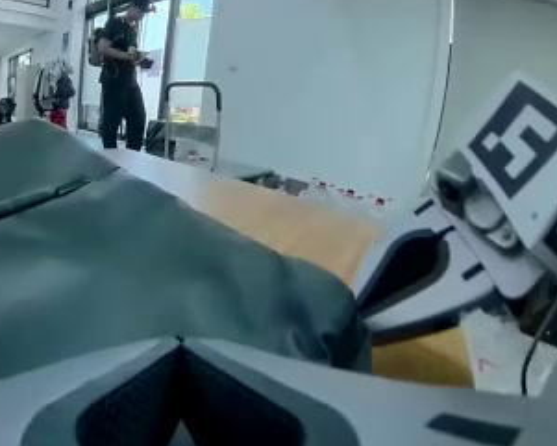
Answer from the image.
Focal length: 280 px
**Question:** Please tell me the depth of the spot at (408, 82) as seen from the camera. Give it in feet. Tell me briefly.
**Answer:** 7.8 feet, roughly.

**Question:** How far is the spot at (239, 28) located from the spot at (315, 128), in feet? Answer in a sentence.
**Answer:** I'd say 4.8 feet.

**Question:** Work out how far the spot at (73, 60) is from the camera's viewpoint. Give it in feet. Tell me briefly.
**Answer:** Depth: 12.5 feet.

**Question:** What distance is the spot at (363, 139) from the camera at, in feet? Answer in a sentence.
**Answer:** It's 8.7 feet away.

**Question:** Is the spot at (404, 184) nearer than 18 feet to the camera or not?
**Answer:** yes

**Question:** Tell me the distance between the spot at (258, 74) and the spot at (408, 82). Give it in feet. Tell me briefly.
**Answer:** Estimated: 4.9 feet.

